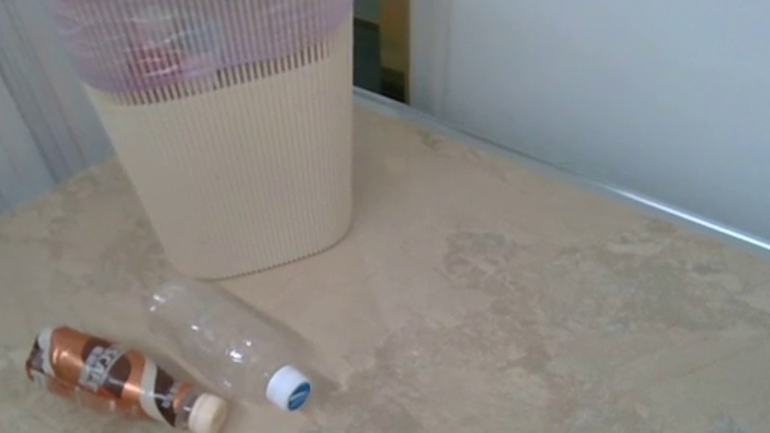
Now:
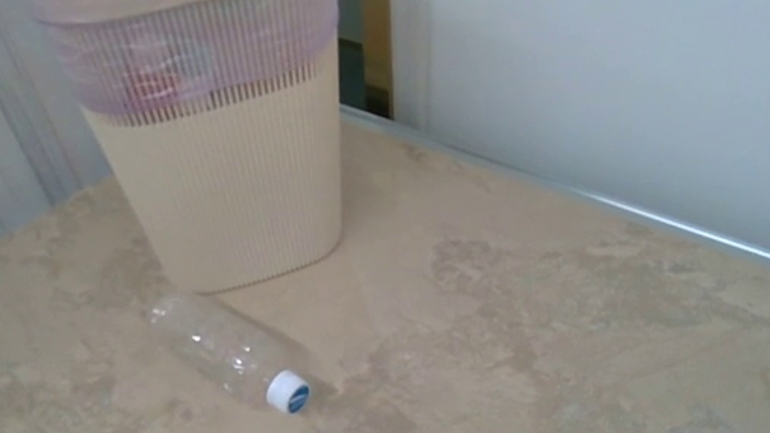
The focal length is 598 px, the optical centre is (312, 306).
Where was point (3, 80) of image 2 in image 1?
[7, 54]
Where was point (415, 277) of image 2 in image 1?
[426, 270]
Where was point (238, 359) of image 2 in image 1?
[238, 352]
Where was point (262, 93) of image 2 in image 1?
[271, 72]
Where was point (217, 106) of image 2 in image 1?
[223, 86]
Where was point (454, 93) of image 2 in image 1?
[473, 78]
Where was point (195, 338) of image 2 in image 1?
[195, 328]
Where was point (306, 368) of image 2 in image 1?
[309, 363]
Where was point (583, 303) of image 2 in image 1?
[601, 303]
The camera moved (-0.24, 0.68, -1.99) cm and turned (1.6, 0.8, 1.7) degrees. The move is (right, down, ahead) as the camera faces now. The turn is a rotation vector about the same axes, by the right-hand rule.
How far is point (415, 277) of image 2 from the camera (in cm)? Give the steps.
In image 1: (426, 270)
Lens distortion: small
Corrected for the turn = (426, 270) rotated by (-1.6, -0.8, -1.7) degrees = (416, 284)
Parallax in y = 284 - 277 = 7 px, too small to triangulate
Depth by eye ~ 59.5 cm
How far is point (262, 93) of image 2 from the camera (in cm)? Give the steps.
In image 1: (271, 72)
Lens distortion: small
Corrected for the turn = (271, 72) rotated by (-1.6, -0.8, -1.7) degrees = (256, 92)
Parallax in x = 256 - 262 = -6 px, too small to triangulate
Depth by eye ~ 47.0 cm
